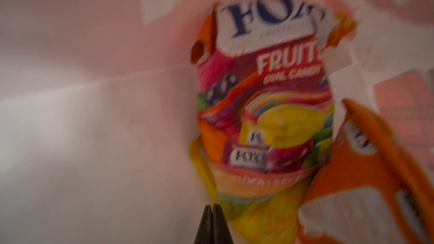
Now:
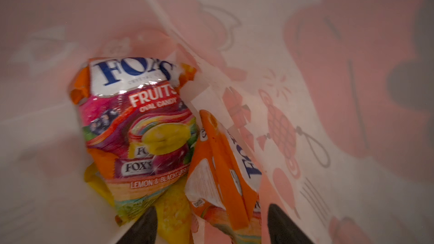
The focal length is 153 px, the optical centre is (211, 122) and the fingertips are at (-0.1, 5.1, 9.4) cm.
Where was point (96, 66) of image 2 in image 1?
[225, 10]
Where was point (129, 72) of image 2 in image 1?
[266, 19]
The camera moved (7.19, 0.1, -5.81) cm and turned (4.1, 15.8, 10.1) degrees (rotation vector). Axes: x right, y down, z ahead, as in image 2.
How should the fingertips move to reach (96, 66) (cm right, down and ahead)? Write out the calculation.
In image 1: (225, 10)
Lens distortion: small
Corrected for the turn = (225, 10) rotated by (-4.1, -15.8, -10.1) degrees = (164, 26)
Disparity in x = 164 - 96 = 68 px
Pixels from centre = 164 - 211 = -47 px
Depth = (focal length × move right - pixels from centre × move ahead) / disparity = (153 × 7.19 - (-47) × (-5.81)) / 68 = (1100.07 - 273.07) / 68 = 827 / 68 = 12.2 cm
Right of the camera ≈ -9.2 cm
Down from the camera ≈ -4.3 cm
From the fingertips = (right, down, depth) - fingertips = (-9.2, -4.3, 12.2) - (-0.1, 5.1, 9.4) = (-9.1, -9.4, 2.8) cm
Between the fingers? no
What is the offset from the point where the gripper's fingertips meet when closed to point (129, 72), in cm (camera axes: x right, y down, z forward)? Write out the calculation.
In image 1: (266, 19)
Lens distortion: small
Corrected for the turn = (266, 19) rotated by (-4.1, -15.8, -10.1) degrees = (204, 34)
Disparity in x = 204 - 129 = 75 px
Pixels from centre = 204 - 211 = -7 px
Depth = (focal length × move right - pixels from centre × move ahead) / disparity = (153 × 7.19 - (-7) × (-5.81)) / 75 = (1100.07 - 40.67) / 75 = 1059.4 / 75 = 14.1 cm
Right of the camera ≈ -7.5 cm
Down from the camera ≈ -4.4 cm
From the fingertips = (right, down, depth) - fingertips = (-7.5, -4.4, 14.1) - (-0.1, 5.1, 9.4) = (-7.4, -9.5, 4.7) cm
Between the fingers? no
